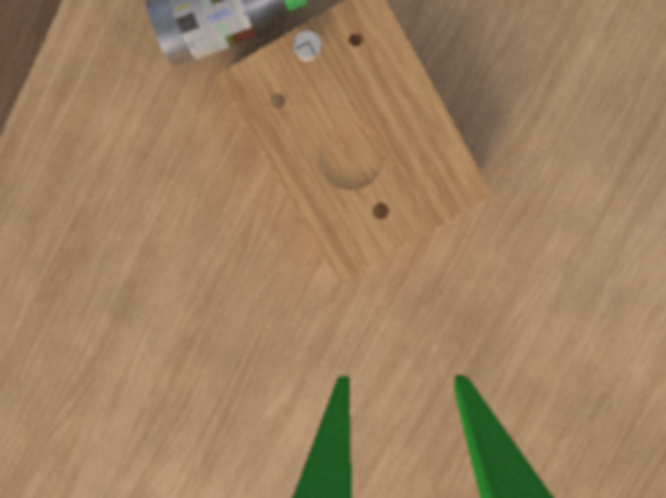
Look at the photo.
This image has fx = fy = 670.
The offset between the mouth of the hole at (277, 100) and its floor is 0.2 in.
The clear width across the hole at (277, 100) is 0.4 in.
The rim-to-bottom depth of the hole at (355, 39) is 0.4 in.
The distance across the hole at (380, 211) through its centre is 0.4 in.
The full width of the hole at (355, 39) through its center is 0.4 in.
